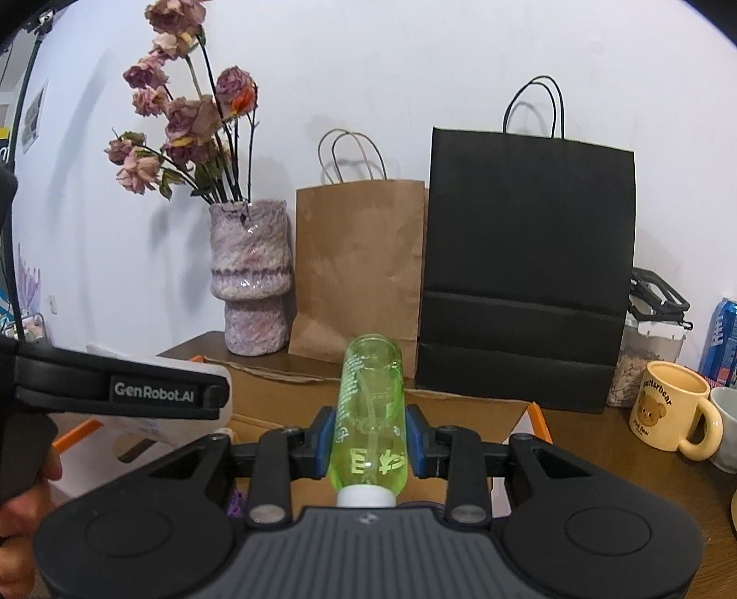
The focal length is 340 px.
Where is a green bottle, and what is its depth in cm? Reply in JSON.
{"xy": [367, 471], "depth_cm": 10.6}
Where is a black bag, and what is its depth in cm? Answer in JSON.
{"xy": [530, 237], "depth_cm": 34.5}
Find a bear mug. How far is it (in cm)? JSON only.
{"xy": [658, 410], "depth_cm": 27.1}
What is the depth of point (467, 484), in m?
0.067
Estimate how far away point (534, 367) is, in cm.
37.8
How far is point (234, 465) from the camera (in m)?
0.084
